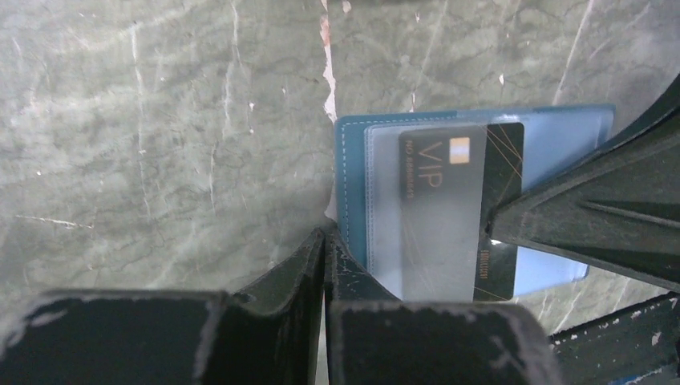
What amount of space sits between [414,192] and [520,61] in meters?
0.080

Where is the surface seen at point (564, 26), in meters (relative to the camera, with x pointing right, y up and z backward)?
(0.109, 0.081, -0.165)

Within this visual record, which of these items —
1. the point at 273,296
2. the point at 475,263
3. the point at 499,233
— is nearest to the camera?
the point at 273,296

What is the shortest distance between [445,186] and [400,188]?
0.023m

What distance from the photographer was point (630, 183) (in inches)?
5.19

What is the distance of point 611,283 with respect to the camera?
0.231 meters

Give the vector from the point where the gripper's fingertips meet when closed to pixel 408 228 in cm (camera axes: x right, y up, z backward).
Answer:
(3.9, 0.2, -1.3)

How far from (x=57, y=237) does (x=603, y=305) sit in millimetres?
308

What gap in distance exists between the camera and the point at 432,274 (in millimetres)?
172

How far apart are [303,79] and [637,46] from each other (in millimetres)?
183

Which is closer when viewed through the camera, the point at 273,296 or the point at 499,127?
the point at 273,296

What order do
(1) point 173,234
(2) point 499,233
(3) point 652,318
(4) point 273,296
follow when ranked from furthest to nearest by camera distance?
(3) point 652,318 > (2) point 499,233 > (1) point 173,234 > (4) point 273,296

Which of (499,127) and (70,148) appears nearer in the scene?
(70,148)

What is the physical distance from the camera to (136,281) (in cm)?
13.3

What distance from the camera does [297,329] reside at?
0.216 feet

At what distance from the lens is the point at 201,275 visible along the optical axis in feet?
0.460

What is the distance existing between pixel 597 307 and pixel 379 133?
0.678 feet

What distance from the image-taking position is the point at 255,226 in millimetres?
142

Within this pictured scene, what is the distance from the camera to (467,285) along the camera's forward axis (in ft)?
0.591

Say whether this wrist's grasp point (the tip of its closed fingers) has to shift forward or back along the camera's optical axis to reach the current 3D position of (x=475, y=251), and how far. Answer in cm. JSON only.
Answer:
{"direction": "forward", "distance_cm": 2.7}

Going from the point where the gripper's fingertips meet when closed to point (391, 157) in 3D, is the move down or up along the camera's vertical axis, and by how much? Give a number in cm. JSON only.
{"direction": "up", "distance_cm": 3.4}

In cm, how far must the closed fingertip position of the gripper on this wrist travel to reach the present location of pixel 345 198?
1.8

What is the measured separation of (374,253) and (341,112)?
6.5 centimetres

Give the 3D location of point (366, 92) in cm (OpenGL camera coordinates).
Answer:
(1.1, 4.2, -14.2)

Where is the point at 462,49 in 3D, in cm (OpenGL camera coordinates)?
(5.4, 6.4, -15.1)

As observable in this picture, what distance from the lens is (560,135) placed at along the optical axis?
0.177m

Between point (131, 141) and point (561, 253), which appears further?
point (561, 253)
